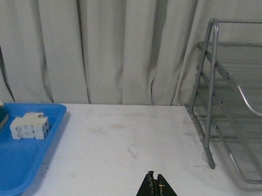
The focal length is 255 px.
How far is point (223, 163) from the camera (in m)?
0.520
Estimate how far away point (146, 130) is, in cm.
62.9
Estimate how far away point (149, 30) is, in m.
0.613
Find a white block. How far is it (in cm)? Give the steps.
Location: (29, 127)
Opposite edges: (10, 126), (49, 126)
Size in pixels = 49 - 10 = 39 px
Real size: about 8.4 cm
Distance = focal length * real size / size in pixels = 255 * 8.4 / 39 = 54.9 cm
